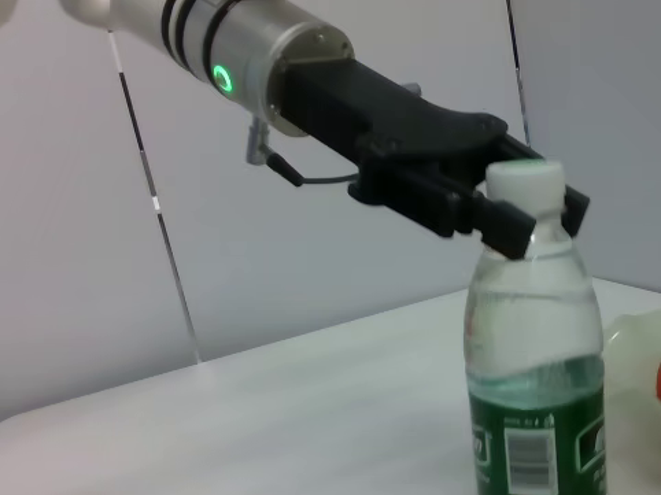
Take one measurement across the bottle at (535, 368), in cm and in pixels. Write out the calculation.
Physical size ≈ 5.9 cm
Edges: (467, 371), (602, 367)
Size in pixels = √((602 − 467)² + (371 − 367)²) = 135 px
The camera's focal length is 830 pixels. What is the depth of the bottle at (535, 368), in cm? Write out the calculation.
Depth = focal length × physical size ÷ size in pixels = 830 × 5.9 ÷ 135 = 36.3 cm
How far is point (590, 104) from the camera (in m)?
0.820
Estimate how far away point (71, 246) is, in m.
0.800
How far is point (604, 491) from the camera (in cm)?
37.5
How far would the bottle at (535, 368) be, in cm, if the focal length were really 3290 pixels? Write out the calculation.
Depth = focal length × physical size ÷ size in pixels = 3290 × 5.9 ÷ 135 = 143.8 cm
